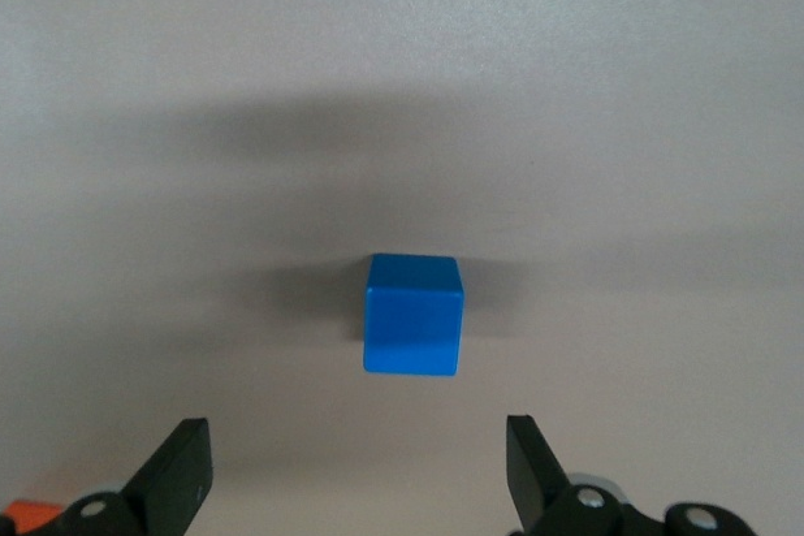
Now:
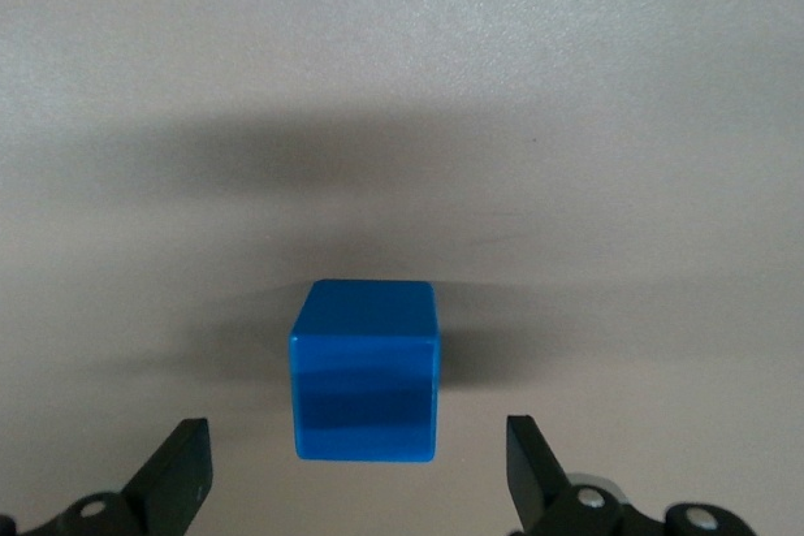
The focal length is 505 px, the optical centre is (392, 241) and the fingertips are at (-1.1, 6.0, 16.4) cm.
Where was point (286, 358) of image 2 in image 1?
[362, 302]
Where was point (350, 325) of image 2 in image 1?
[404, 282]
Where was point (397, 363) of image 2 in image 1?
[435, 308]
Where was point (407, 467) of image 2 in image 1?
[436, 379]
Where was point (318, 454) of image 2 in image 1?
[377, 368]
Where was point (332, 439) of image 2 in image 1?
[388, 358]
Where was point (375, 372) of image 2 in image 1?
[420, 314]
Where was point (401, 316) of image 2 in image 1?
[436, 276]
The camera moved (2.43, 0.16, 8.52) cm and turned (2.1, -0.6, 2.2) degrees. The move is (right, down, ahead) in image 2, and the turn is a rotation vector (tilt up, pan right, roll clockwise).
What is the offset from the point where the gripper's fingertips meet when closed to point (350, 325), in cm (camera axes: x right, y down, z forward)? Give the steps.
Match in image 1: (404, 282)
Lens distortion: small
Corrected for the turn = (404, 282) rotated by (-2.1, 0.6, -2.2) degrees = (411, 300)
Parallax in x = 411 - 350 = 61 px
Pixels from centre = 411 - 392 = 19 px
Depth = (focal length * move right - pixels from centre * move ahead) / parallax = (505 * 2.43 - 19 * 8.52) / 61 = (1227.15 - 161.88) / 61 = 1065.27 / 61 = 17.5 cm
Right of the camera = (x - centre x) * depth / focal length = (350 - 392) * 17.5 / 505 = -1.5 cm
Down from the camera = (y - centre y) * depth / focal length = (325 - 241) * 17.5 / 505 = 2.9 cm
Offset = (right, down, depth) - fingertips = (-1.5, 2.9, 17.5) - (-1.1, 6.0, 16.4) = (-0.4, -3.1, 1.1) cm
If I closed now, would that point be between the fingertips? no
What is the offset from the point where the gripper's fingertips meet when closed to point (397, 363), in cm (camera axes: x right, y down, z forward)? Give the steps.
Match in image 1: (435, 308)
Lens distortion: small
Corrected for the turn = (435, 308) rotated by (-2.1, 0.6, -2.2) degrees = (443, 325)
Parallax in x = 443 - 397 = 46 px
Pixels from centre = 443 - 392 = 51 px
Depth = (focal length * move right - pixels from centre * move ahead) / parallax = (505 * 2.43 - 51 * 8.52) / 46 = (1227.15 - 434.52) / 46 = 792.63 / 46 = 17.2 cm
Right of the camera = (x - centre x) * depth / focal length = (397 - 392) * 17.2 / 505 = 0.2 cm
Down from the camera = (y - centre y) * depth / focal length = (363 - 241) * 17.2 / 505 = 4.2 cm
Offset = (right, down, depth) - fingertips = (0.2, 4.2, 17.2) - (-1.1, 6.0, 16.4) = (1.3, -1.8, 0.8) cm
If I closed now, would that point be between the fingertips? maybe
